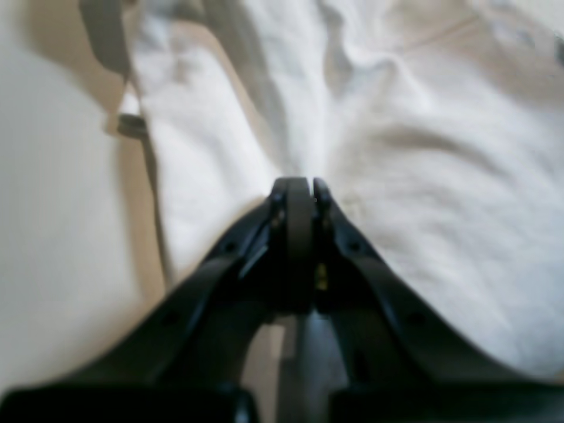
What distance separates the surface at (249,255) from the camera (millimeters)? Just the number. 86
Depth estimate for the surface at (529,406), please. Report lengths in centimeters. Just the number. 3.7
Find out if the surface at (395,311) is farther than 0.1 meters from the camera no
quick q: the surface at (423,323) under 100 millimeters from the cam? yes
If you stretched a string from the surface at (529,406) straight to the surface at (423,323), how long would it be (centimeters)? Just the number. 2.3
